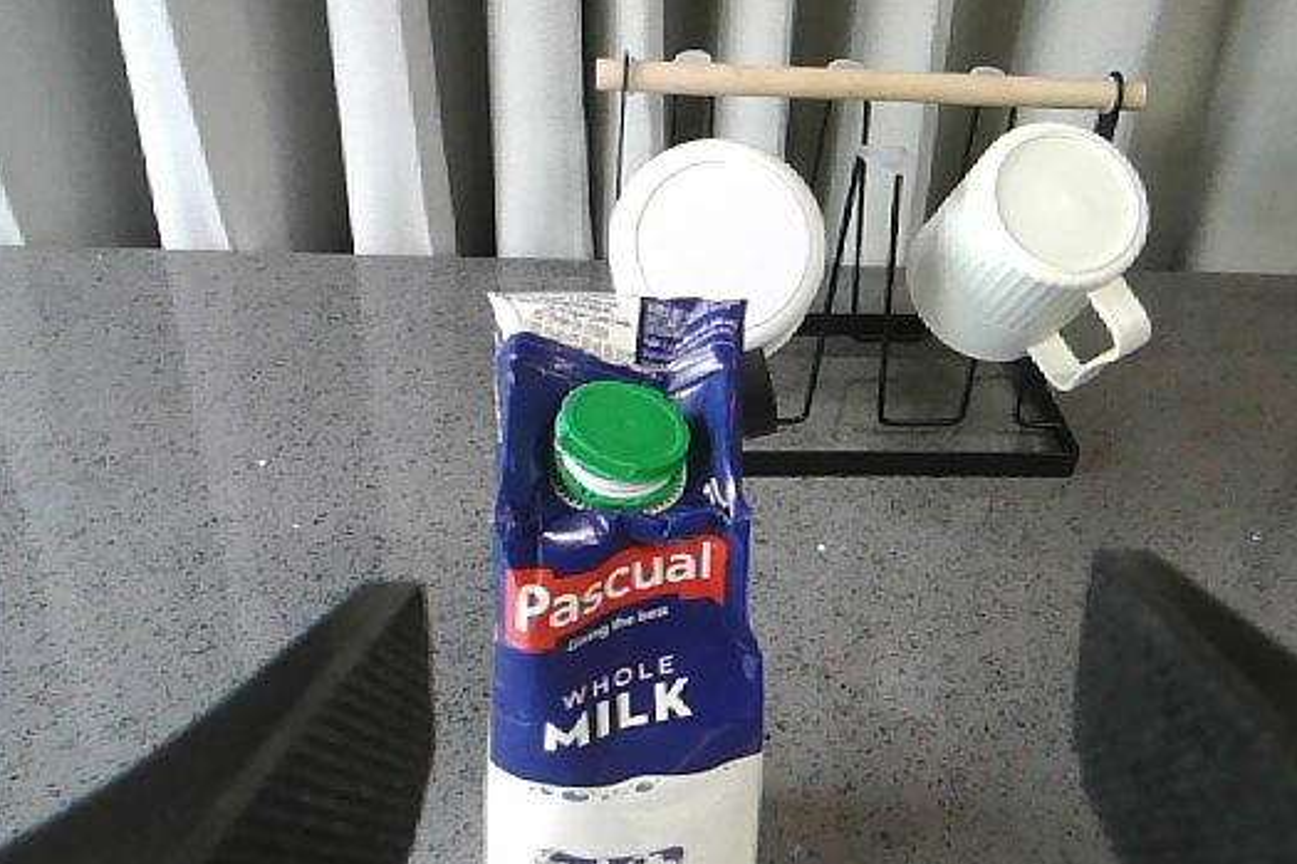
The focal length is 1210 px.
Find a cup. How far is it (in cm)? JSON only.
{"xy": [1028, 246], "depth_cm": 48.9}
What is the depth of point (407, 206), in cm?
69.3
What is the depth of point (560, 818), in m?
0.294
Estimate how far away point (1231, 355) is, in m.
0.700
